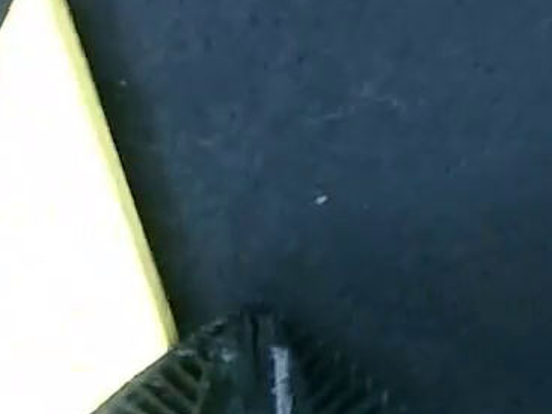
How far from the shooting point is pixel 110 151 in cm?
10.8

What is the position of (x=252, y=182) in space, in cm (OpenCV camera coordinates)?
(-0.4, -0.4, 11.1)

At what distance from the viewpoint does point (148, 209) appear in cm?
11.2

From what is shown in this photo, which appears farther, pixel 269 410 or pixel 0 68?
pixel 269 410

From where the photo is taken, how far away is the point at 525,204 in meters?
0.113

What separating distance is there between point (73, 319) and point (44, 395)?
1.6cm

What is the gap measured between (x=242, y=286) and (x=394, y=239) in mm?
27

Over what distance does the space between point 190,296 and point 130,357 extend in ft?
0.049

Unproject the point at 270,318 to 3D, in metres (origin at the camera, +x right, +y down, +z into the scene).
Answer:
(-0.001, 0.019, 0.118)

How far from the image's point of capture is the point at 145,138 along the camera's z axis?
0.108m

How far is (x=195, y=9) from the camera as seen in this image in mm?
103

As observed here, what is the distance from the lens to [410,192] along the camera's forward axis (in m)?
0.112

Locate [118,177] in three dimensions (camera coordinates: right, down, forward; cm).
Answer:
(-2.5, -0.5, 10.9)

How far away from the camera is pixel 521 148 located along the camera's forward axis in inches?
4.35

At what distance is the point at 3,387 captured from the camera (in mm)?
120

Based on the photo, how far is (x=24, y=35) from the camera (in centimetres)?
10.0
